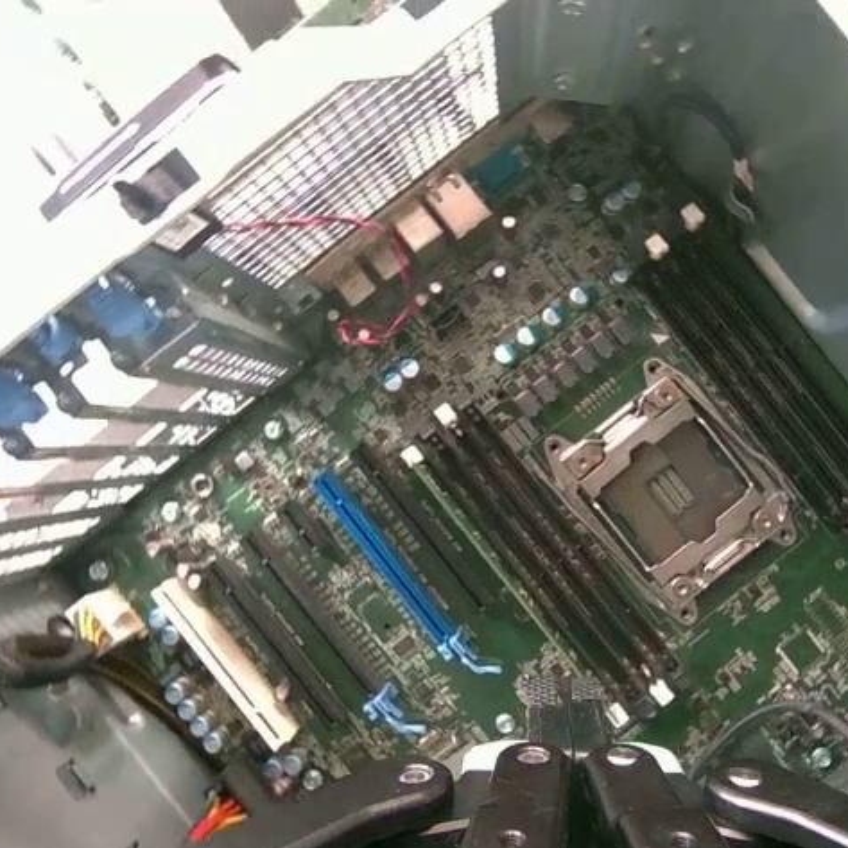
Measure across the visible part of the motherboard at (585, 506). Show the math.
Actual size ≈ 31.0 cm
Edges: (249, 756), (810, 339)
Size in the image = √((810 - 249)² + (756 - 339)²) = 699 px
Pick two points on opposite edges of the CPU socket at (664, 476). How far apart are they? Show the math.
Actual size ≈ 8.5 cm
Edges: (613, 414), (736, 563)
Size in the image = √((736 - 613)² + (563 - 414)²) = 193 px
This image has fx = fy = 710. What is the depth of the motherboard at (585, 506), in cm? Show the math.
Distance = focal length · actual size / size in the image = 710 · 31.0 / 699 = 31.5 cm
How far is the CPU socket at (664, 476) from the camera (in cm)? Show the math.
Distance = focal length · actual size / size in the image = 710 · 8.5 / 193 = 31.3 cm
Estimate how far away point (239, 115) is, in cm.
16.4
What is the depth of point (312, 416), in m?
0.315
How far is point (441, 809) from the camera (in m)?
0.096
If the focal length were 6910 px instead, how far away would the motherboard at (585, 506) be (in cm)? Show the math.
Distance = focal length · actual size / size in the image = 6910 · 31.0 / 699 = 306.5 cm
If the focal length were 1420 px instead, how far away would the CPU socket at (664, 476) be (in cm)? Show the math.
Distance = focal length · actual size / size in the image = 1420 · 8.5 / 193 = 62.5 cm
